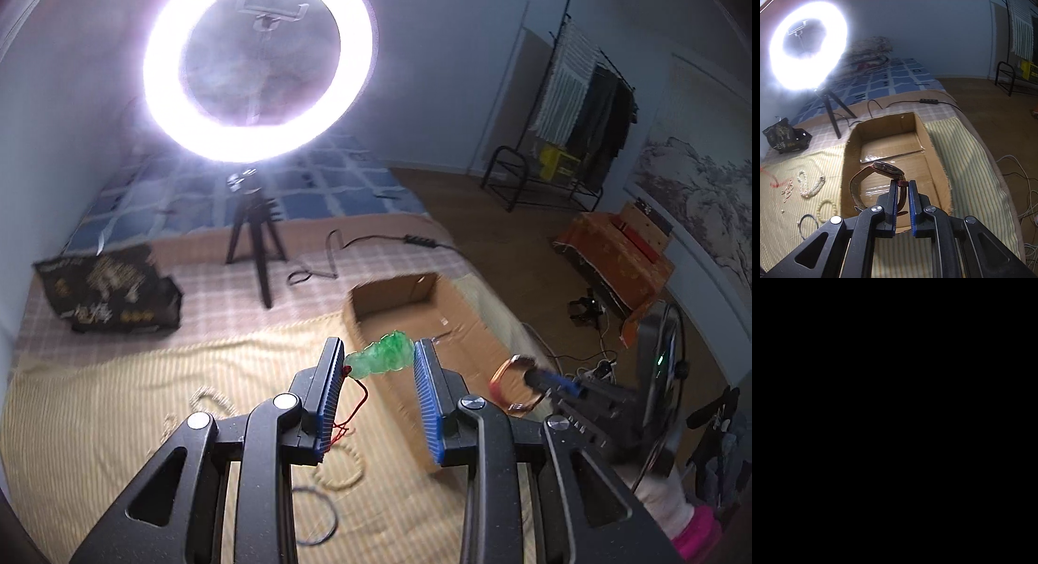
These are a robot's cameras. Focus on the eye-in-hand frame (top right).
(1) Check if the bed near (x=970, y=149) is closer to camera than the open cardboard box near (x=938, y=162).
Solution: No
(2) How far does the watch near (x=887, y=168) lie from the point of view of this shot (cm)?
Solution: 12.0 centimetres
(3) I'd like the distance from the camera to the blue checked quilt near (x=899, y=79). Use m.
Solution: 0.779 metres
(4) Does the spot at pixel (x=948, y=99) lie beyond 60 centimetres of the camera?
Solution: No
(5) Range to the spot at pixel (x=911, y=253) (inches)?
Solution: 6.3 inches
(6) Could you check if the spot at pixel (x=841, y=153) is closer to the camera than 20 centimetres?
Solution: No
